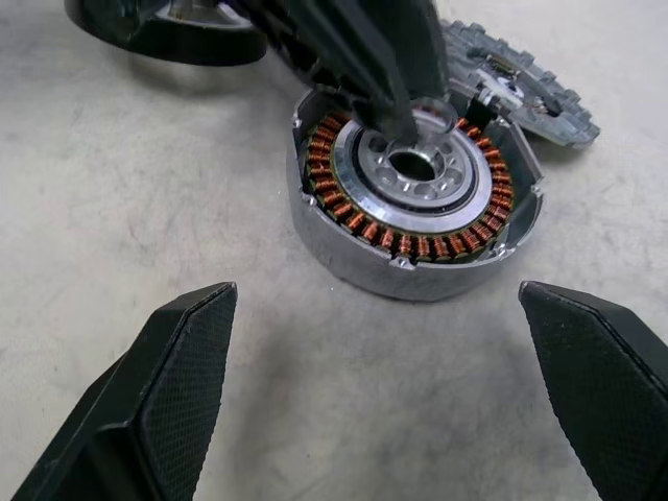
Is it the spot at pixel (106, 89) or the spot at pixel (18, 195) that's closer to the camera?
Answer: the spot at pixel (18, 195)
how about the spot at pixel (53, 354), is it farther than 150 millimetres from the camera
Answer: no
Which of these is closer to the viewer: the spot at pixel (386, 464) or the spot at pixel (245, 260)?
Answer: the spot at pixel (386, 464)
Quick one: depth of the spot at pixel (566, 156)? Roughly is fine.
Answer: 193 millimetres
What is the distance between the spot at pixel (386, 464) and the spot at pixel (106, 89), measured point to point? Roughly is fine.
Answer: 175 millimetres
Please give distance of the spot at pixel (566, 156) from the spot at pixel (419, 80). Roughly is fine.
Answer: 115 millimetres
Please verify whether the lens is less than 62 millimetres from the spot at pixel (419, 80).
Answer: no
